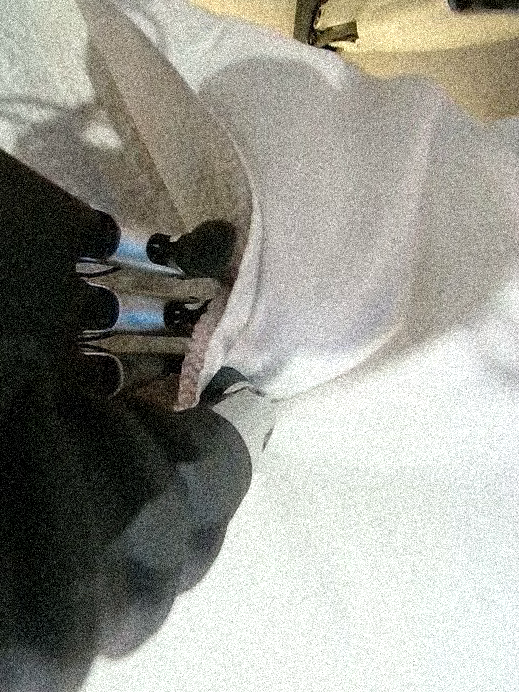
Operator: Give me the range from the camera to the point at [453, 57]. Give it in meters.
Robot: about 0.439 meters
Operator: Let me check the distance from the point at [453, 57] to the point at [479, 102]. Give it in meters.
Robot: about 0.071 meters
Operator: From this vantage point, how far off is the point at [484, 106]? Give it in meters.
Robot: about 0.472 meters
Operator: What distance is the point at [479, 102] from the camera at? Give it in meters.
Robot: about 0.467 meters
